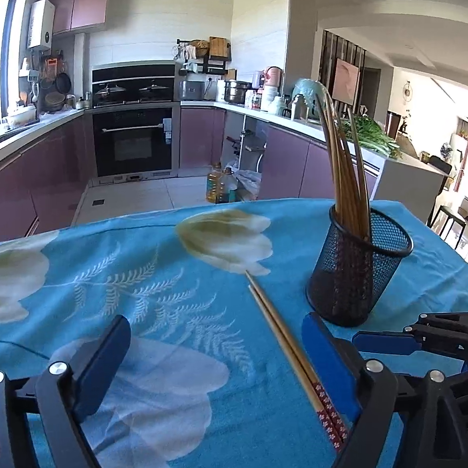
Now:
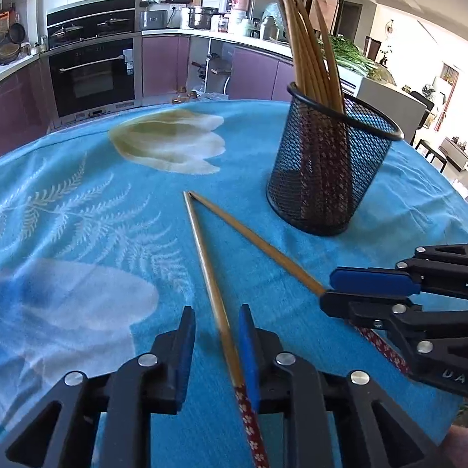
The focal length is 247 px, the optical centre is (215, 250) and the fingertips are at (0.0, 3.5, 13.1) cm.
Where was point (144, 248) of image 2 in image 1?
[215, 336]
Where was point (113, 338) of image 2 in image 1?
[195, 401]
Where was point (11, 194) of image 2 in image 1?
[87, 268]
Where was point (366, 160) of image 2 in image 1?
[381, 273]
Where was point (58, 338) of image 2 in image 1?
[146, 399]
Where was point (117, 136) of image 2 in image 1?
[182, 233]
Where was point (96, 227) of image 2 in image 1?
[174, 315]
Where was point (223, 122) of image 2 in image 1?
[270, 224]
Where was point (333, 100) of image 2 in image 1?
[363, 224]
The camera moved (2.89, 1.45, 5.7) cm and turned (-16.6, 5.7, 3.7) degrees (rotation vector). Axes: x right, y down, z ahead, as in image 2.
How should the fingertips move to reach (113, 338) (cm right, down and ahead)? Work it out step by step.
In image 1: (195, 401)
Lens distortion: too large to triangulate
Estimated depth ≈ 11.8 cm
Right of the camera ≈ -5.4 cm
Down from the camera ≈ 4.7 cm
Offset = (right, down, depth) - fingertips = (-5.4, 4.7, 11.8) - (0.0, 3.5, 13.1) = (-5.4, 1.2, -1.3) cm
Between the fingers? no
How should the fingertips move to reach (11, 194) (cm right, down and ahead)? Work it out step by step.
In image 1: (87, 268)
Lens distortion: too large to triangulate
Estimated depth ≈ 16.8 cm
Right of the camera ≈ -19.2 cm
Down from the camera ≈ -5.2 cm
Offset = (right, down, depth) - fingertips = (-19.2, -5.2, 16.8) - (0.0, 3.5, 13.1) = (-19.2, -8.7, 3.7) cm
Between the fingers? no
